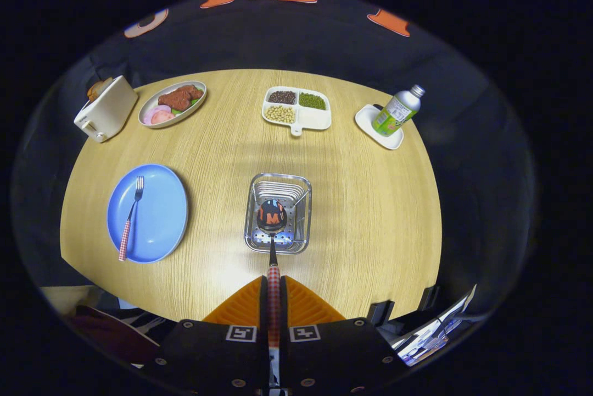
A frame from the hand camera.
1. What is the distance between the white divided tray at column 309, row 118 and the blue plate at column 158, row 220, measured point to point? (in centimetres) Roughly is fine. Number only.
38
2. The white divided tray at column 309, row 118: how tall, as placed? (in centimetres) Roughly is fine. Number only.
2
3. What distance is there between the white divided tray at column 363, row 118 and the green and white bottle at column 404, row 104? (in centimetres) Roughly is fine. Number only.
14
